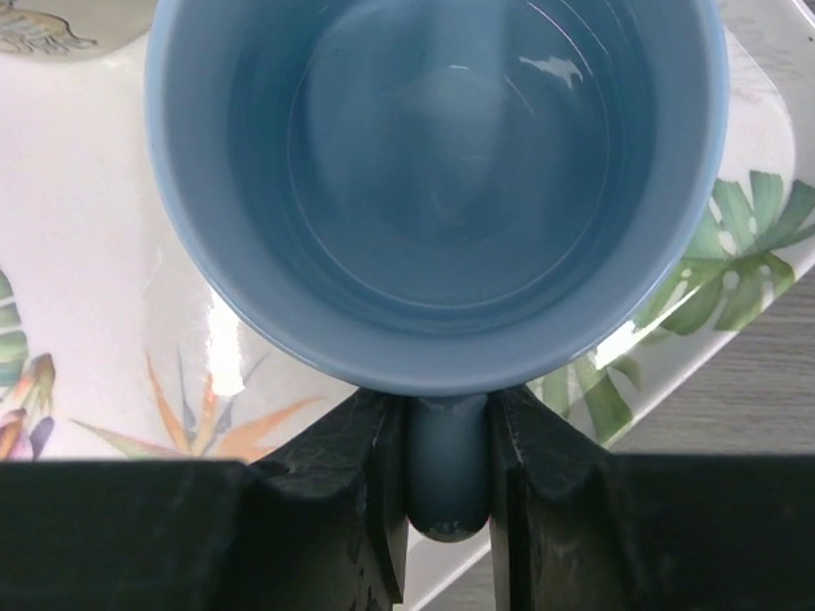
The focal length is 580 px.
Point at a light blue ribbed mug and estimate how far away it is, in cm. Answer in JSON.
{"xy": [437, 131], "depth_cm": 13.2}
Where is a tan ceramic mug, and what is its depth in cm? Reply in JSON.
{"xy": [43, 14], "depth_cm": 13.6}
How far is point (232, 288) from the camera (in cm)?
9.1
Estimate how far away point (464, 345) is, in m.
0.10
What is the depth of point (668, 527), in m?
0.04
